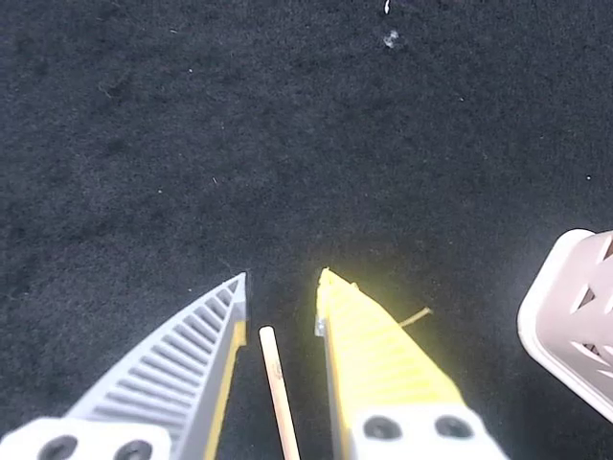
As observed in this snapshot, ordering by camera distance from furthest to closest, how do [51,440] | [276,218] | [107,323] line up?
[276,218]
[107,323]
[51,440]

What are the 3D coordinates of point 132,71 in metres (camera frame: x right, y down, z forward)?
(-0.070, -0.066, 0.188)

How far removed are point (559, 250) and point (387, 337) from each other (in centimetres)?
14.9

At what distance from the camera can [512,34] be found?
9.27 inches

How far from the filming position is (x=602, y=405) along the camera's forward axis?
0.668 ft

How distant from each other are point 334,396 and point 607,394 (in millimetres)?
165

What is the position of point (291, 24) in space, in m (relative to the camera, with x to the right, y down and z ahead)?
(-0.002, -0.095, 0.209)

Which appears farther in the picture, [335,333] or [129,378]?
[335,333]

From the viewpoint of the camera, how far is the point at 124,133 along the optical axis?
18.3 cm

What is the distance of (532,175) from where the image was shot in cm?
22.3

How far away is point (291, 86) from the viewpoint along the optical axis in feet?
0.667

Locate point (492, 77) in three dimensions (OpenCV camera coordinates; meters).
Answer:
(0.103, -0.077, 0.228)

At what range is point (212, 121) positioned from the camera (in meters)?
0.193

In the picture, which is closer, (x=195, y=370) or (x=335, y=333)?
(x=195, y=370)

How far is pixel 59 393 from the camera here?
0.163 metres

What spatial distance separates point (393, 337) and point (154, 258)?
0.355 feet

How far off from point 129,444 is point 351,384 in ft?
0.150

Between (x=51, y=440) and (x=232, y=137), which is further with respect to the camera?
(x=232, y=137)

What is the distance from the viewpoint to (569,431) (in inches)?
8.02

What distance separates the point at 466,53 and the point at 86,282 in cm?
21.1

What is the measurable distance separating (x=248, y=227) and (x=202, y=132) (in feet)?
0.152

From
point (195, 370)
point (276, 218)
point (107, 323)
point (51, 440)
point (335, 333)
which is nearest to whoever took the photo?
point (51, 440)

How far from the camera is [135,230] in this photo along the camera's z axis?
178 mm
